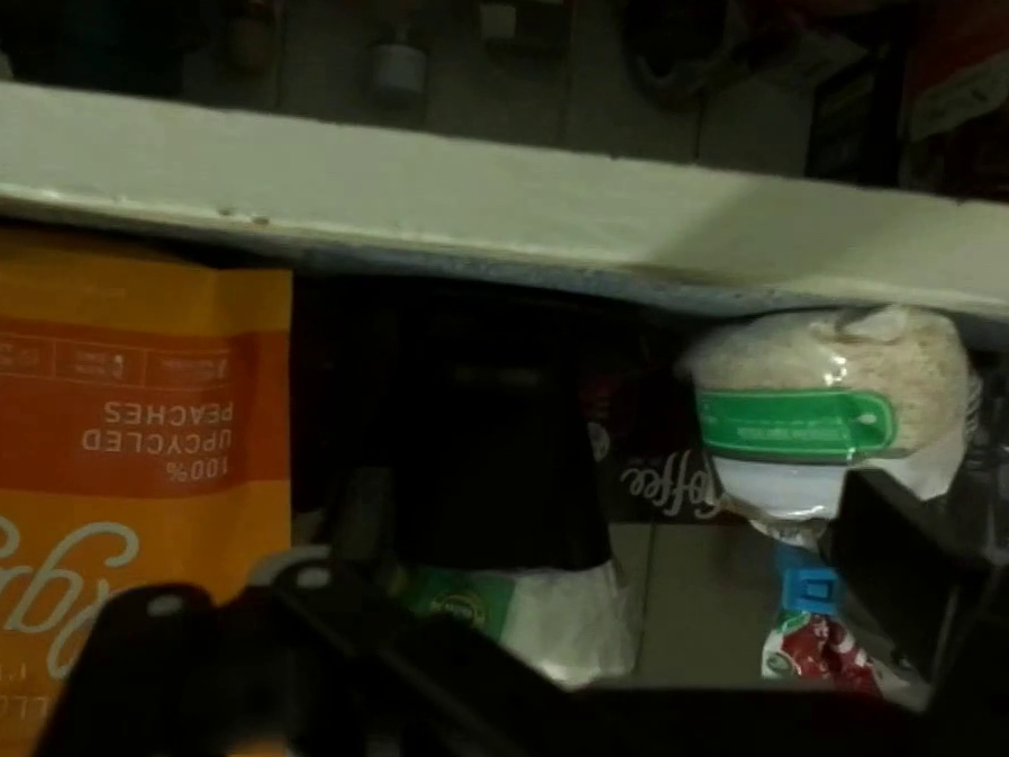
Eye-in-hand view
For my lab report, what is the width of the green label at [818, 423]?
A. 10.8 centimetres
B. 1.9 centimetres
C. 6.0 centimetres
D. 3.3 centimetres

B. 1.9 centimetres

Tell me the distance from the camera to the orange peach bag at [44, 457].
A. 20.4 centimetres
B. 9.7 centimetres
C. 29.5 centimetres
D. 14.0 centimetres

A. 20.4 centimetres

